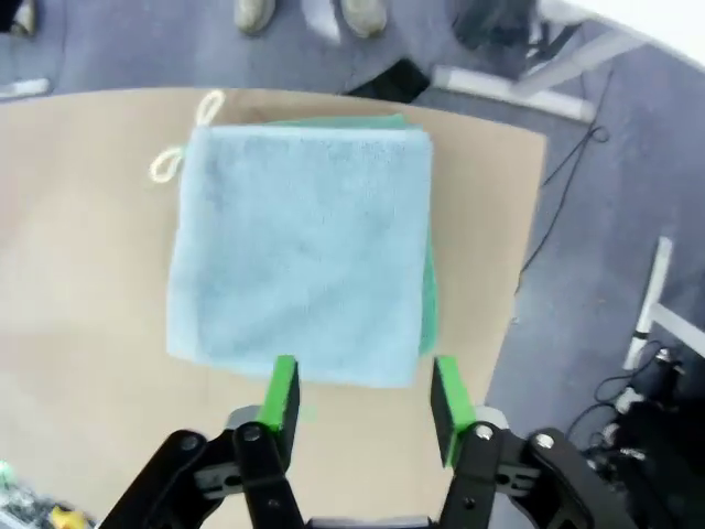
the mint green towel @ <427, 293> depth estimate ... 290 millimetres
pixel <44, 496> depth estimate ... 465 millimetres
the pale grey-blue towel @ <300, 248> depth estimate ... 281 millimetres
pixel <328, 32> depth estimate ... 1026 millimetres
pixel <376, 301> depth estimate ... 285 millimetres
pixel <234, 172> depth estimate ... 271 millimetres
